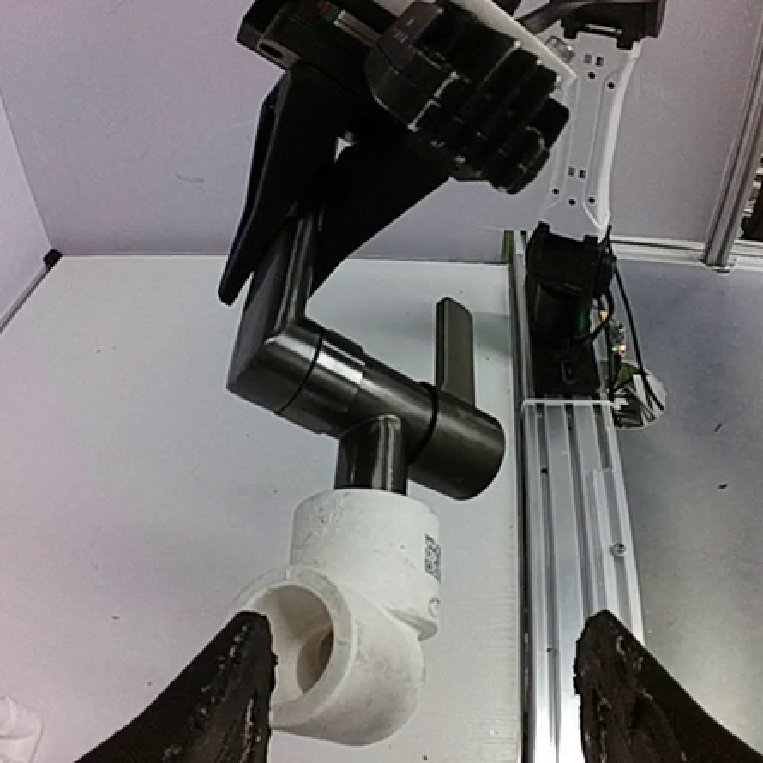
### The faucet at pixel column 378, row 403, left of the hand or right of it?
left

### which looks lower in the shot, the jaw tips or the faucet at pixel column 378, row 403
the jaw tips

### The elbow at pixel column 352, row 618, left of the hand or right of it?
left

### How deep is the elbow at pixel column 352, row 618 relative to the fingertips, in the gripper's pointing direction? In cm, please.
0.5

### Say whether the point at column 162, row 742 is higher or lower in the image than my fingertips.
lower

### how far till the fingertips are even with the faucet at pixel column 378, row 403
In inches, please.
2.7

